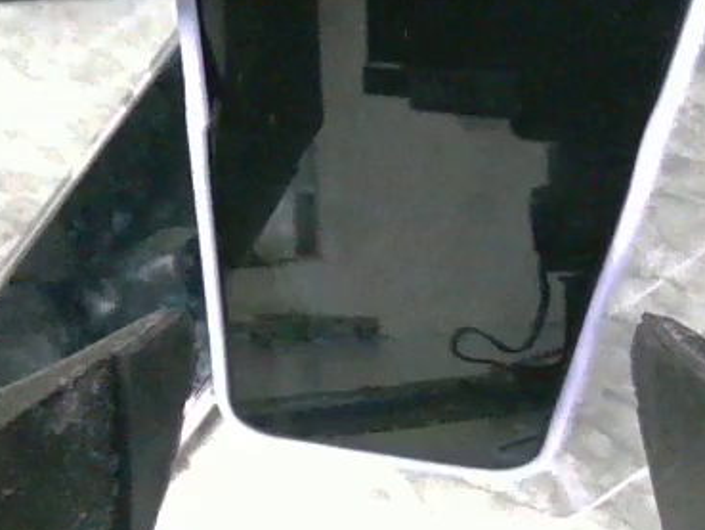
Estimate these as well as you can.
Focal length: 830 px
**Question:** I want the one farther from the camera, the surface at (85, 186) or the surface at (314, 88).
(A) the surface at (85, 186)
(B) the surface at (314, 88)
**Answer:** A

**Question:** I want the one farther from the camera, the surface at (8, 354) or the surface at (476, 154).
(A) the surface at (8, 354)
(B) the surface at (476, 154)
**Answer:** A

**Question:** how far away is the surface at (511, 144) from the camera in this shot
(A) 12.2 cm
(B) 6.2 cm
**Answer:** A

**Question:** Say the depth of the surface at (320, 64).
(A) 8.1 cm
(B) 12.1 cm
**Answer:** B

